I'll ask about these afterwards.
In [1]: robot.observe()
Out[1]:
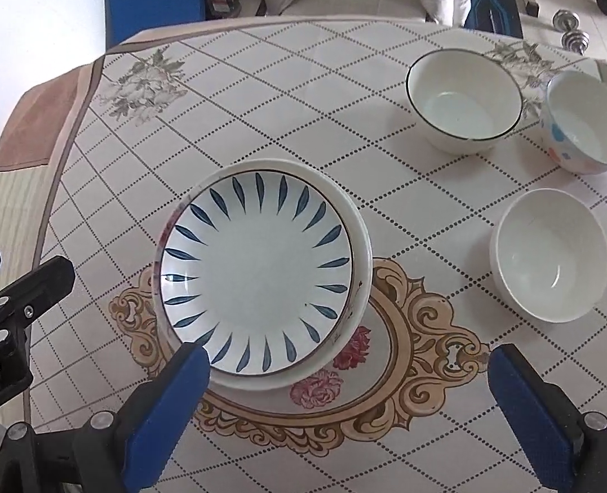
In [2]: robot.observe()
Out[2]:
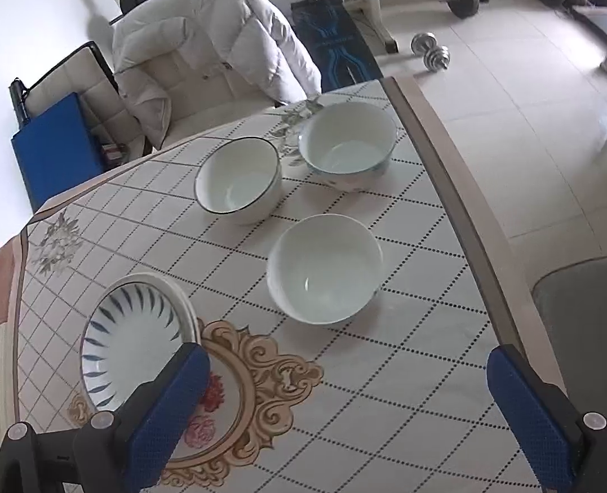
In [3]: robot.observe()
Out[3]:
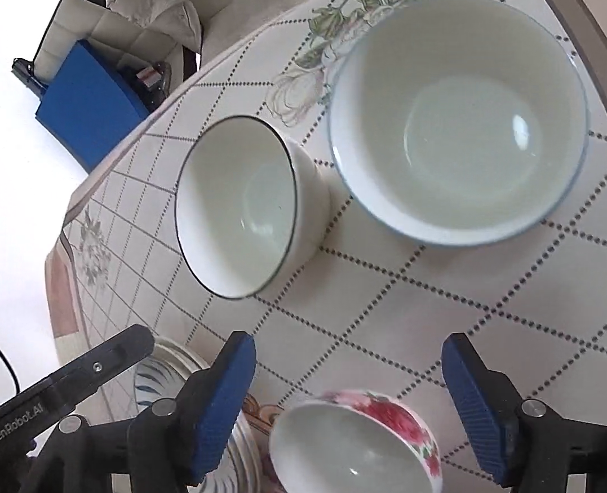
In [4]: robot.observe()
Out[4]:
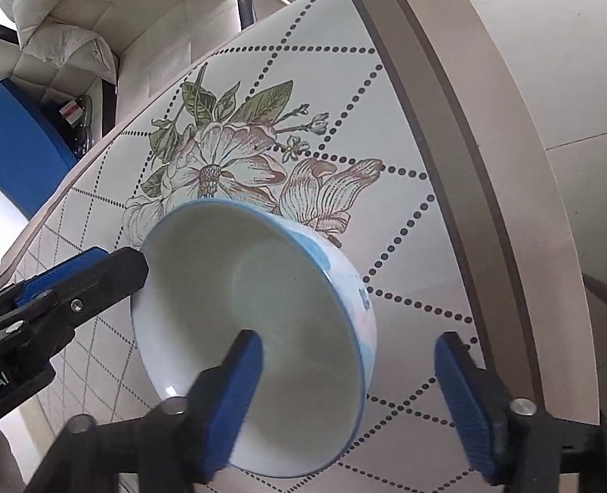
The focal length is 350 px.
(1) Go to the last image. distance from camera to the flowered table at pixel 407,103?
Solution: 143 millimeters
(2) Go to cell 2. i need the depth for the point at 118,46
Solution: 826 millimeters
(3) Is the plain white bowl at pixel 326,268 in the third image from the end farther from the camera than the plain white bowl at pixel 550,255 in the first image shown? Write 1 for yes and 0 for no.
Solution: 1
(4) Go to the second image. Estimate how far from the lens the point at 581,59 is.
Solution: 1307 millimeters
